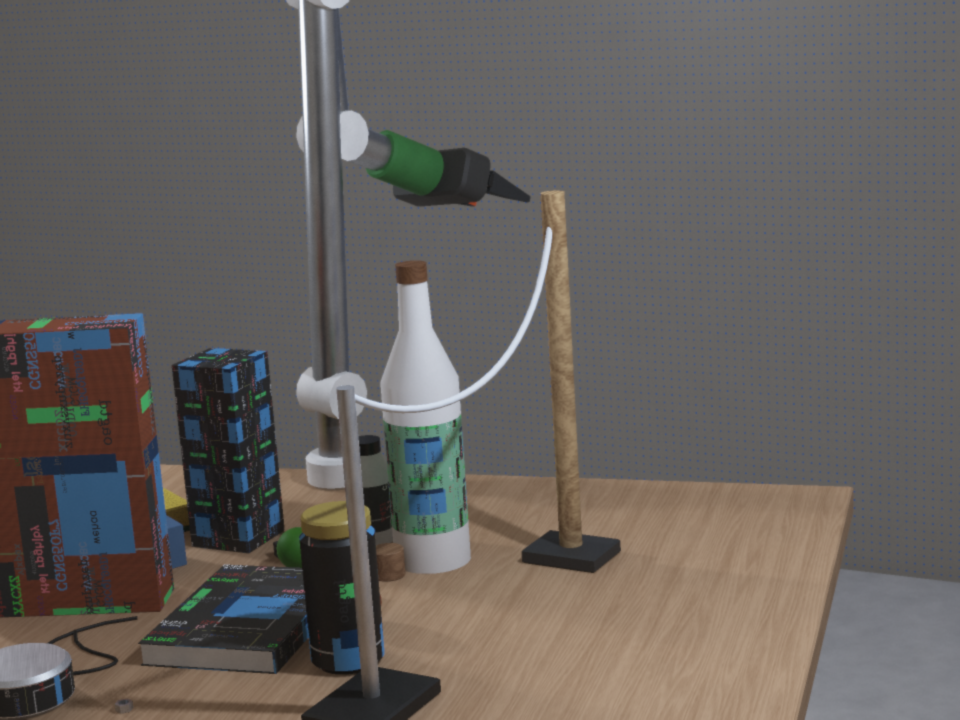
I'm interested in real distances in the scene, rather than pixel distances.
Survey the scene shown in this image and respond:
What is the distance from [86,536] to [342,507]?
0.963 ft

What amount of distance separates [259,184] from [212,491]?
271.8 cm

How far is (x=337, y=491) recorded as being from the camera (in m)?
1.941

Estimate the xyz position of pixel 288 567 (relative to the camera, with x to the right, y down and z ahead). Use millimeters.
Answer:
(-185, 200, 1660)

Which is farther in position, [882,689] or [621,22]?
[621,22]

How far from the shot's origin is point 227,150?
14.509ft

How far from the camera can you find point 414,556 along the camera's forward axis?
1.679 metres

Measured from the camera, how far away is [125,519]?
1.607m

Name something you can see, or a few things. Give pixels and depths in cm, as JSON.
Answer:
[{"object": "bottle", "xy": [424, 438], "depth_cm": 164.5}, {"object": "box", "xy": [228, 449], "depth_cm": 174.2}]

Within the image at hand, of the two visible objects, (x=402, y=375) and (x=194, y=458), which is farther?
(x=194, y=458)

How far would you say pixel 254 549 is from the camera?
177.3 centimetres

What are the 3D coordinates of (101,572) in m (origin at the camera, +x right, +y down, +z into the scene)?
(-0.357, 0.200, 1.622)

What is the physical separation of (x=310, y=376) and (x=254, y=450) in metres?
0.197

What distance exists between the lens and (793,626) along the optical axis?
4.936 feet

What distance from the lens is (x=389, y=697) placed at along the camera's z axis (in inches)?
54.48

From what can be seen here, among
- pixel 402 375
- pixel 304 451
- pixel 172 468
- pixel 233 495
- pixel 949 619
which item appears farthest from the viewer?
pixel 304 451

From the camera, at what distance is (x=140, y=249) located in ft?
15.203

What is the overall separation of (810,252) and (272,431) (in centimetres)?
222.1
